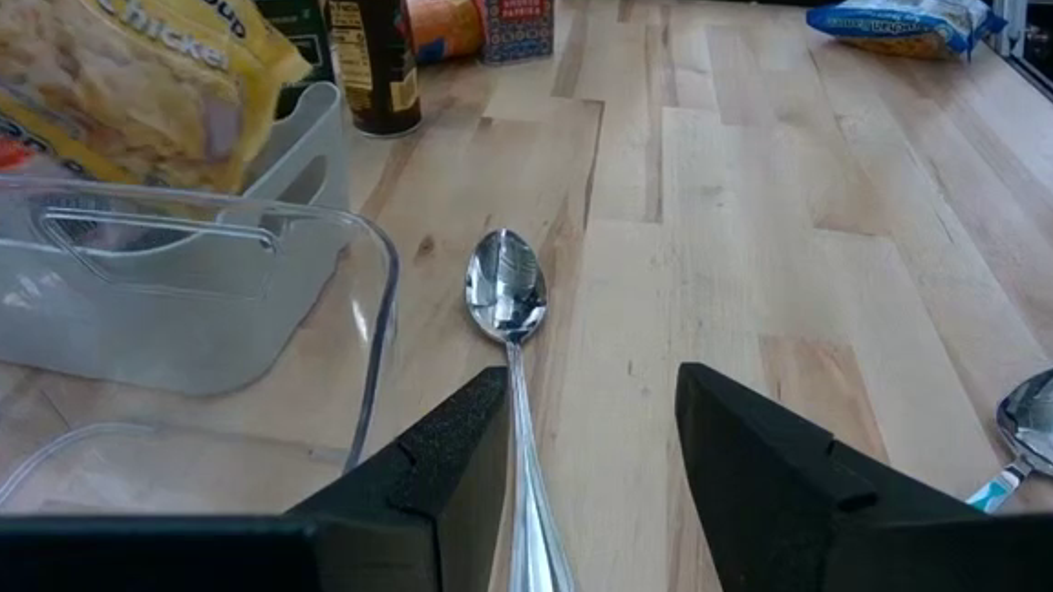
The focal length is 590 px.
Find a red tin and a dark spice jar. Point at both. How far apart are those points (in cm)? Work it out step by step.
Red tin: at (512, 4), depth ≈ 47.4 cm
Dark spice jar: at (370, 41), depth ≈ 36.7 cm
Offset across the image ≈ 11.2 cm
Depth offset = 47.4 − 36.7 = 10.7 cm
Total distance = √(offset across the image² + depth offset²) = √(11.2² + 10.7²) = 15.5 cm
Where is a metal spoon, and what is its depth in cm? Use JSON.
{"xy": [507, 298], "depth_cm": 27.0}
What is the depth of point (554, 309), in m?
0.29
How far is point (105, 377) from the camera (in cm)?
25.0
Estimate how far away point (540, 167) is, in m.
0.38
